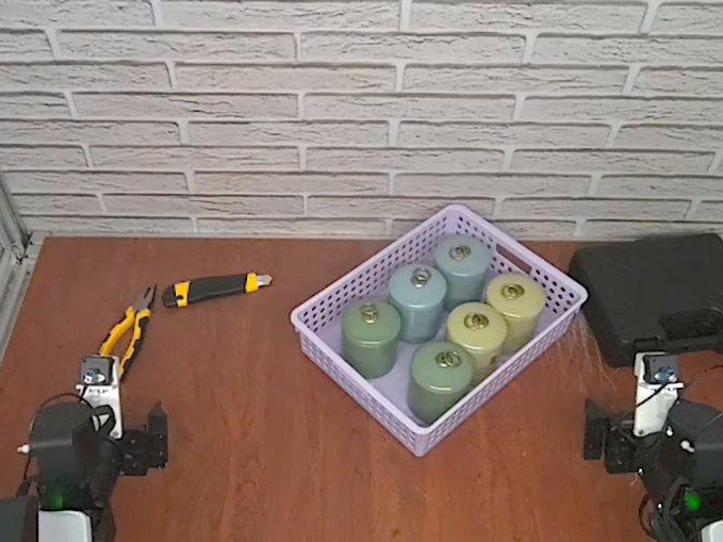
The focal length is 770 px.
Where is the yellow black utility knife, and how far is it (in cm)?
(207, 285), 115.4 cm
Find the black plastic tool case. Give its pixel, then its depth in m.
(661, 295), 1.097 m
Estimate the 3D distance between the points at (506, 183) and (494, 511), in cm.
51.0
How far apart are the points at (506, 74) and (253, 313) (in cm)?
49.0
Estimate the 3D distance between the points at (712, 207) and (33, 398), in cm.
105.9
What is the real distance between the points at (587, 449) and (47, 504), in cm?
58.9
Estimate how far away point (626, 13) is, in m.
0.973
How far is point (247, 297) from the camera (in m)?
1.156
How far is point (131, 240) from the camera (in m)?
1.224
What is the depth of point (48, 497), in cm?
74.2
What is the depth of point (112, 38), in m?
1.001
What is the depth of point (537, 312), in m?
1.042
